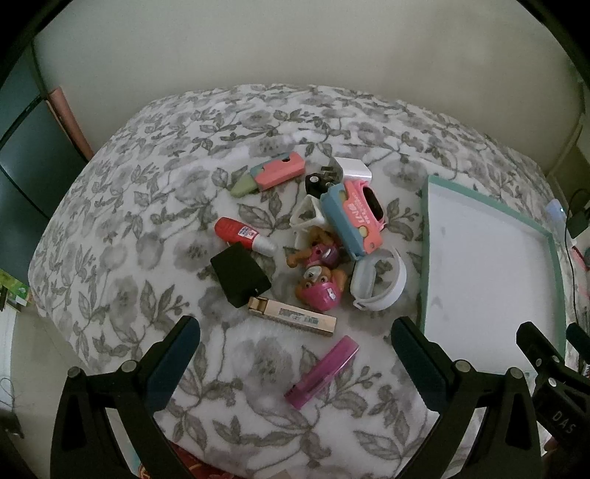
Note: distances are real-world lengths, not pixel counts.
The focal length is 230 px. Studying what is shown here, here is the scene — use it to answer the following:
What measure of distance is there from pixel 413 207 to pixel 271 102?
364 mm

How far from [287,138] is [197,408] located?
14.68 inches

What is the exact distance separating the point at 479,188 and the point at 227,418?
0.462 m

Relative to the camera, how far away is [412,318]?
0.658 ft

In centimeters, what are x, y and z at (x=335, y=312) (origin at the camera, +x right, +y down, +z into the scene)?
(3.9, 5.7, 21.1)

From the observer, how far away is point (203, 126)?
387 mm

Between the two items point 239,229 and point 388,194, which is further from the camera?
point 388,194

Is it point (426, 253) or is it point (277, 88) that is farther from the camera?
point (277, 88)

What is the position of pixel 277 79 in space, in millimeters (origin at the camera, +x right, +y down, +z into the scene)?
(-45, -461, 470)

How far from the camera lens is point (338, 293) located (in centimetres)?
19.2

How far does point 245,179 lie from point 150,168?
0.728 feet

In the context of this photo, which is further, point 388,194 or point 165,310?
point 388,194

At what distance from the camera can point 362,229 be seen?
200 millimetres

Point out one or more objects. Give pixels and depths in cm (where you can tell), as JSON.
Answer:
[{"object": "red glue bottle", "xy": [244, 236], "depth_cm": 23.3}, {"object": "floral blanket", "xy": [148, 206], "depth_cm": 29.3}, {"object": "black card", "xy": [240, 276], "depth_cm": 20.4}, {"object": "gold stick", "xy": [292, 316], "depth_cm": 19.3}, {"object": "magenta flat case", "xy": [322, 372], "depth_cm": 17.8}, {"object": "white band", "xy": [378, 284]}]

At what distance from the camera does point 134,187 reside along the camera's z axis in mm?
321

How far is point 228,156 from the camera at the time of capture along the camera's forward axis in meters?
0.312

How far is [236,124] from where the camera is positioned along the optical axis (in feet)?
1.230

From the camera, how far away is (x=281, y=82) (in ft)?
1.560
